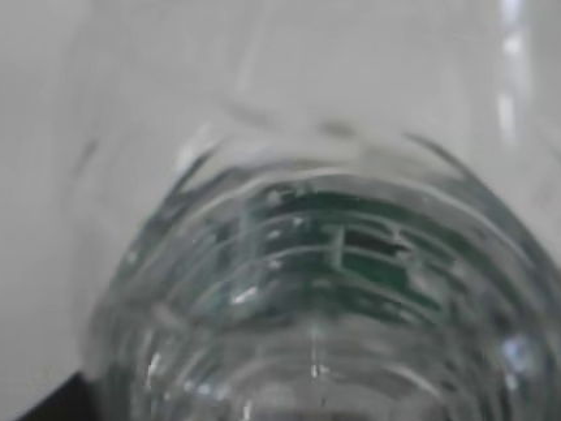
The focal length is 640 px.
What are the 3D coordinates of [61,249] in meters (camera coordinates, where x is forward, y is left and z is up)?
(0.229, 0.075, -0.013)

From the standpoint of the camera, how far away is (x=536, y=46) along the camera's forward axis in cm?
33.7

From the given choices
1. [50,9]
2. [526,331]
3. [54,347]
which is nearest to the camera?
[526,331]

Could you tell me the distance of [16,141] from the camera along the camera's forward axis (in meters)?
0.28

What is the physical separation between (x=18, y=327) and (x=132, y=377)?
0.411 feet

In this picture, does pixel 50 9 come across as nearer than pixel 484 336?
No

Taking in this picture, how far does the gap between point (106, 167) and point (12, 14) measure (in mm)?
156

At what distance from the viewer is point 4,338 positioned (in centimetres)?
20.1

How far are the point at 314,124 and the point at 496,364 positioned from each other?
189 mm

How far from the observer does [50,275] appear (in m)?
0.22

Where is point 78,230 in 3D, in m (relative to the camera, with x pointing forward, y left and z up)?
(0.239, 0.073, -0.007)

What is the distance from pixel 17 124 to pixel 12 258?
0.08 metres

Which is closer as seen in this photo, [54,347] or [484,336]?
[484,336]

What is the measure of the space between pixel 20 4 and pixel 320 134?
21.2 centimetres

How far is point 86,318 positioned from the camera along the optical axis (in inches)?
8.08

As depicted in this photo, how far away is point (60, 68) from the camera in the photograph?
12.57 inches

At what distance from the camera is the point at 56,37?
1.126 feet

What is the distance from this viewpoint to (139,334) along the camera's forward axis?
0.342ft

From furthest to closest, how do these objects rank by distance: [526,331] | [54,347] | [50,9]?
[50,9]
[54,347]
[526,331]

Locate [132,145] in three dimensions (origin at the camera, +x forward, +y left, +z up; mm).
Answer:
(277, 63, 28)

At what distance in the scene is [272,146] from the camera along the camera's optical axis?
0.27 m

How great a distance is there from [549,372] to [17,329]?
163mm

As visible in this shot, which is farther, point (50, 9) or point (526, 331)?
point (50, 9)
